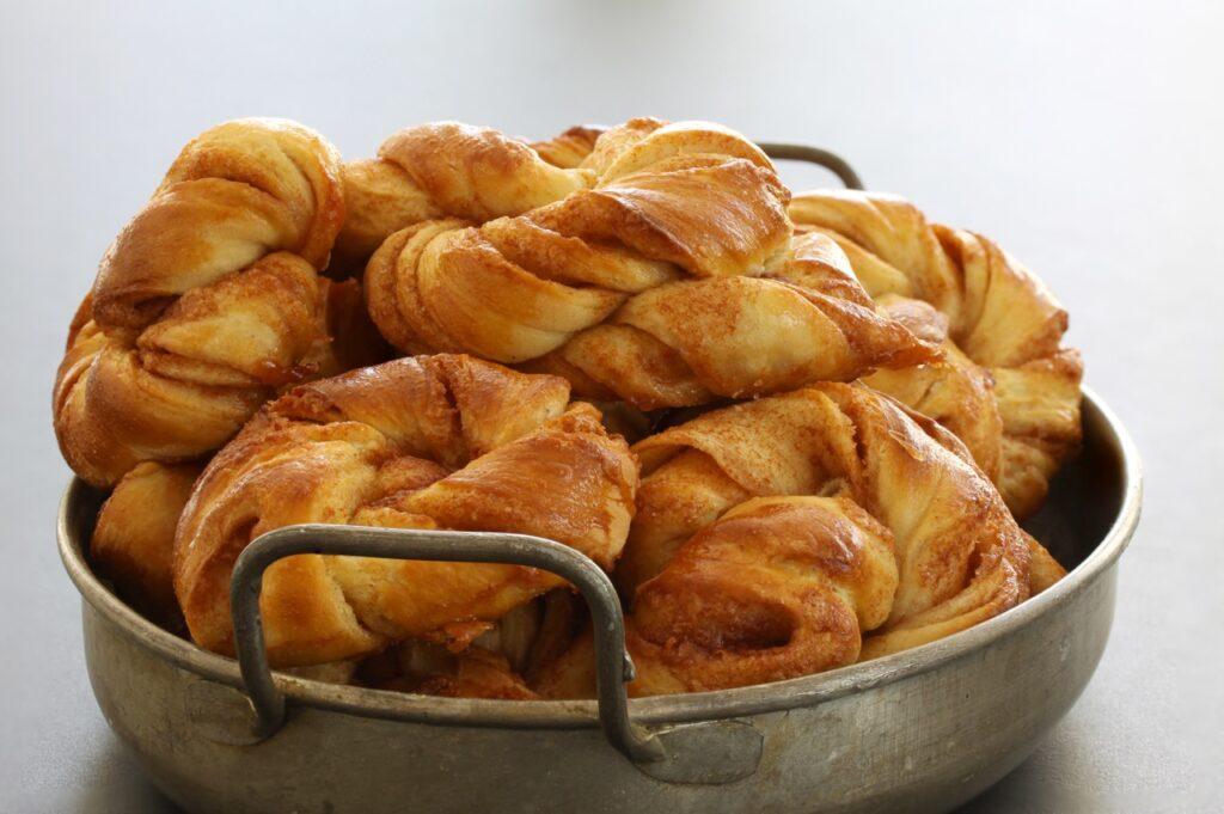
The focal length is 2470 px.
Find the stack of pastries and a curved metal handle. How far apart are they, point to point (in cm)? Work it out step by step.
Stack of pastries: at (561, 405), depth ≈ 63.5 cm
Curved metal handle: at (436, 550), depth ≈ 55.6 cm
Gap in the image plane ≈ 4.2 cm
Depth gap = 63.5 − 55.6 = 7.9 cm
Straight-line distance = √(gap in the image plane² + depth gap²) = √(4.2² + 7.9²) = 8.9 cm
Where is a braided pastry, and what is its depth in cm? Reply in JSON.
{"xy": [641, 281], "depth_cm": 65.8}
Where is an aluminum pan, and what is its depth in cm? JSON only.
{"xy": [646, 711], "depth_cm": 57.7}
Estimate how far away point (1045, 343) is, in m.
0.77
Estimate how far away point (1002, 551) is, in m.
0.64
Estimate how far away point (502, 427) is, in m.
0.63
